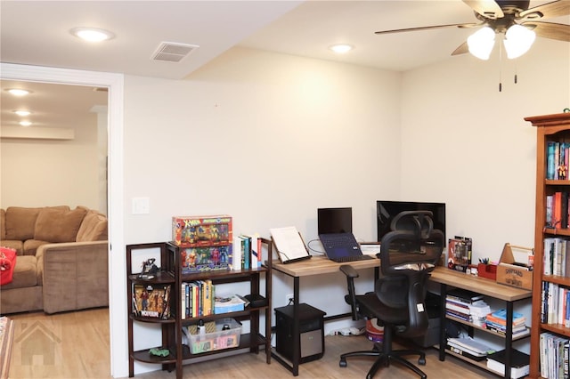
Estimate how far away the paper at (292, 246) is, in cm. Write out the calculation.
Edge pixels: (283, 227), (296, 260)
Real span ~ 28.3 cm
Apparent span = sqrt((296 - 283)**2 + (260 - 227)**2) = 35 px
Focal length ~ 460 px
Depth = focal length * real span / apparent span = 460 * 28.3 / 35 = 371.9 cm
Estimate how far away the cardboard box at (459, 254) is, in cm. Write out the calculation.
Edge pixels: (459, 236), (459, 271)
Real span ~ 27.9 cm
Apparent span = 271 - 236 = 35 px
Depth = focal length * real span / apparent span = 460 * 27.9 / 35 = 366.7 cm
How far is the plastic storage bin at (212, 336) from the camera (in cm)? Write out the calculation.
Edge pixels: (186, 340), (241, 331)
Real span ~ 39.9 cm
Apparent span = sqrt((241 - 186)**2 + (340 - 331)**2) = 56 px
Depth = focal length * real span / apparent span = 460 * 39.9 / 56 = 327.8 cm
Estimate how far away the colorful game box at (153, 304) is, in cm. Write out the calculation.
Edge pixels: (132, 301), (170, 301)
Real span ~ 25.4 cm
Apparent span = 170 - 132 = 38 px
Depth = focal length * real span / apparent span = 460 * 25.4 / 38 = 307.5 cm
